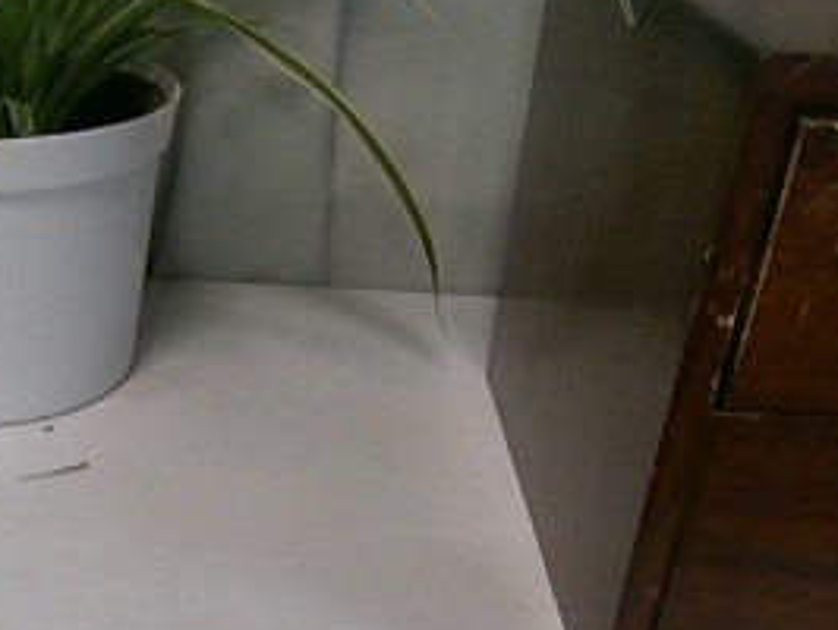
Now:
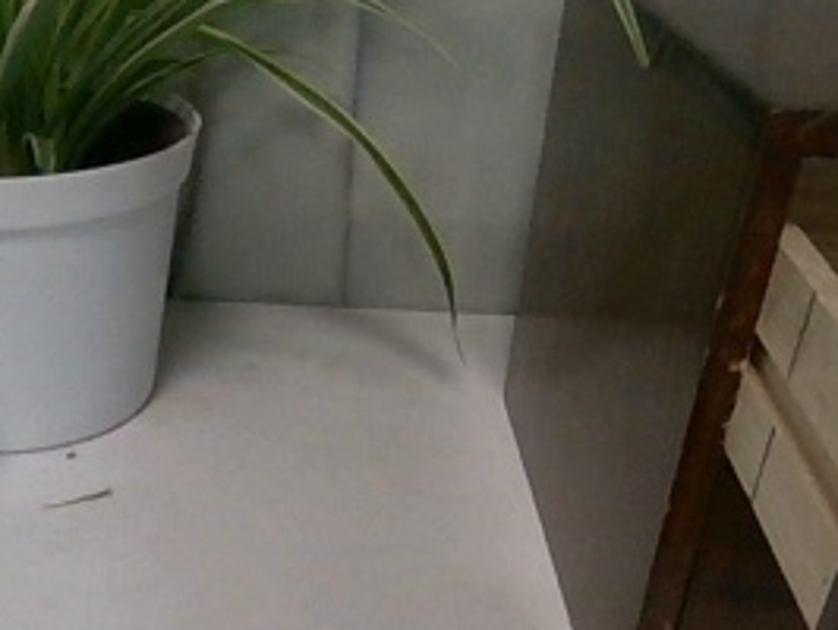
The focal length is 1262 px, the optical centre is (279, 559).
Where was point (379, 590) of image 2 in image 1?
[360, 563]
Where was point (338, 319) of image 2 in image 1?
[320, 299]
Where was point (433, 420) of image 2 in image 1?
[415, 397]
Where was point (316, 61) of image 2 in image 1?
[299, 33]
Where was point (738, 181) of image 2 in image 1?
[728, 131]
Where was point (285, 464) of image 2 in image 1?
[264, 439]
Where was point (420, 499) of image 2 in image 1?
[402, 474]
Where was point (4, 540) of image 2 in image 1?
out of view
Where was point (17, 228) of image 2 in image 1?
out of view
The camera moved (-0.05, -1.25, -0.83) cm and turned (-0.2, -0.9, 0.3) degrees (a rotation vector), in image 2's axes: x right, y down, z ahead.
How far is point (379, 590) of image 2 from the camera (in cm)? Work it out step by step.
Same point in image 1: (360, 563)
Lens distortion: small
With the camera's turn undone = (360, 563) rotated by (0.2, 0.9, -0.3) degrees = (380, 558)
Disparity in y = 558 − 590 = -32 px
Pixels from centre = 558 − 559 = -1 px
Depth = (focal length × move down − pixels from centre × move ahead) ÷ disparity = (1262 × (-1.25) − (-1) × (-0.83)) ÷ (-32) = (-1577.5 − 0.83) ÷ (-32) = -1578.33 ÷ (-32) = 49.3 cm
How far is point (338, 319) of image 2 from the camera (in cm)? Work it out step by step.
Same point in image 1: (320, 299)
Lens distortion: small
With the camera's turn undone = (320, 299) rotated by (0.2, 0.9, -0.3) degrees = (339, 294)
Disparity in y = 294 − 319 = -25 px
Pixels from centre = 294 − 559 = -265 px
Depth = (focal length × move down − pixels from centre × move ahead) ÷ disparity = (1262 × (-1.25) − (-265) × (-0.83)) ÷ (-25) = (-1577.5 − 219.95) ÷ (-25) = -1797.45 ÷ (-25) = 71.9 cm
